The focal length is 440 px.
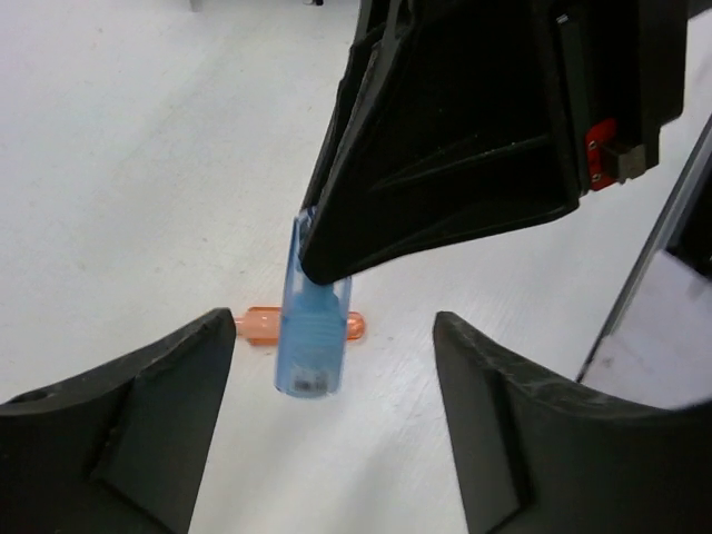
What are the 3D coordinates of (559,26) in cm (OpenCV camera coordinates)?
(4.4, -5.1, 9.0)

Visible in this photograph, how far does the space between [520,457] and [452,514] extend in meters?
0.265

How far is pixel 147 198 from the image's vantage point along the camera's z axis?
33.6 cm

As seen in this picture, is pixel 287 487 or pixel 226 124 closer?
pixel 287 487

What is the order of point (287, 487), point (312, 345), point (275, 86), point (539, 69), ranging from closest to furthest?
point (539, 69) → point (312, 345) → point (287, 487) → point (275, 86)

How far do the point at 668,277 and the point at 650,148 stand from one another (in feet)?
1.063

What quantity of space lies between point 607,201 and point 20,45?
514mm

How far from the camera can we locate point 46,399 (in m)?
0.071

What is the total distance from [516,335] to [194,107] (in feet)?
1.045

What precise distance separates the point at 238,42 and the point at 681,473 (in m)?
0.424

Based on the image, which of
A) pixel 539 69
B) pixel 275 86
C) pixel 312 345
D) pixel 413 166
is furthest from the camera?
pixel 275 86

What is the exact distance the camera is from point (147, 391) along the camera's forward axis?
0.088 m

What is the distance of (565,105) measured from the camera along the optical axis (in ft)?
0.331

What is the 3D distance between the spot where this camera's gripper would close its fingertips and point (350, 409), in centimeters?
18.0

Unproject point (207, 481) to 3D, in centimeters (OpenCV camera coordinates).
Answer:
(-9.4, 14.0, 29.0)

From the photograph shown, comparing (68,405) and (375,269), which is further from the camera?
(375,269)

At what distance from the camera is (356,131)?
0.111m

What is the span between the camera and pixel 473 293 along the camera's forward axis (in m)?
0.341

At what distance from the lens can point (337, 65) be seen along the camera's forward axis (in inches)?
15.14

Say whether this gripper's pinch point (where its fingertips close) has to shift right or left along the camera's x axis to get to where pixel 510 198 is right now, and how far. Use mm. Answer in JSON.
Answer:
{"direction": "right", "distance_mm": 51}

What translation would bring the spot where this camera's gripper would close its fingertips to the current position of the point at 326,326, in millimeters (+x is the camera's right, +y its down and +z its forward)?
(-2, 3, 8)

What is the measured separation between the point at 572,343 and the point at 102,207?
0.377 meters

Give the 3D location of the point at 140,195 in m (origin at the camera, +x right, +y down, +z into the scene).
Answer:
(-0.160, -0.059, 0.337)

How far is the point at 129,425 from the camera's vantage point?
82 mm

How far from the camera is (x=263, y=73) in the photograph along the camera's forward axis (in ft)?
1.231

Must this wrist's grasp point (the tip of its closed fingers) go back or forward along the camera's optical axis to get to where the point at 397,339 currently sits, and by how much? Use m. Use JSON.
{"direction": "forward", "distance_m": 0.177}

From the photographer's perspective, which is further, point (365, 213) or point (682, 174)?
point (682, 174)
